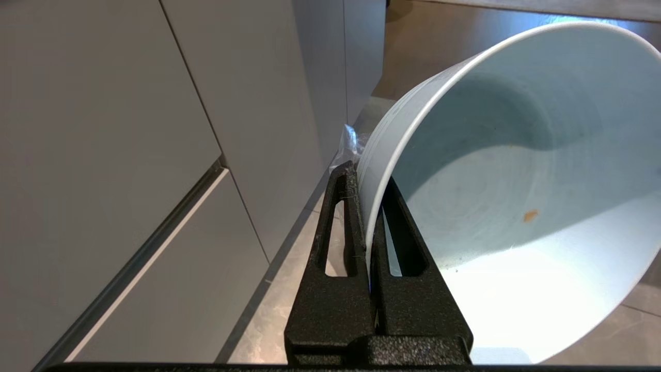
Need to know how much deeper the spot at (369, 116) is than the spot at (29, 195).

About 0.933m.

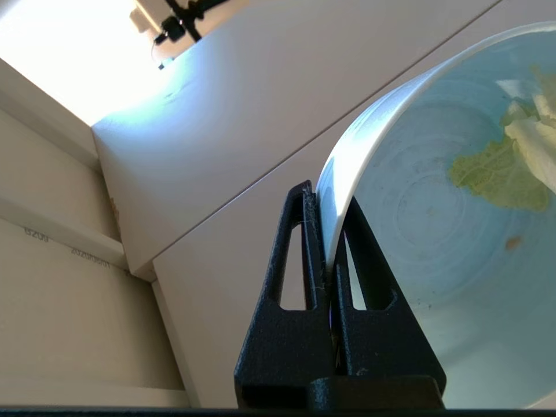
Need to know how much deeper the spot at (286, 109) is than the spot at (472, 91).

About 0.367m.

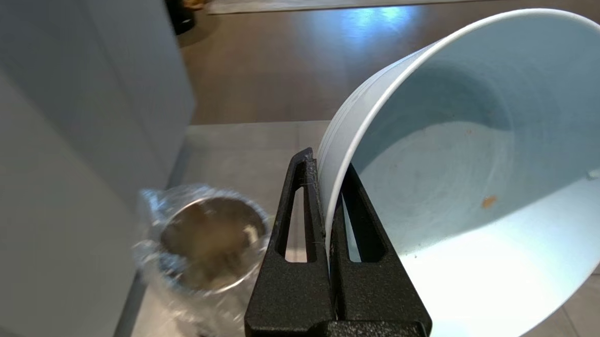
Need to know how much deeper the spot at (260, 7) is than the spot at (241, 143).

About 0.743m.

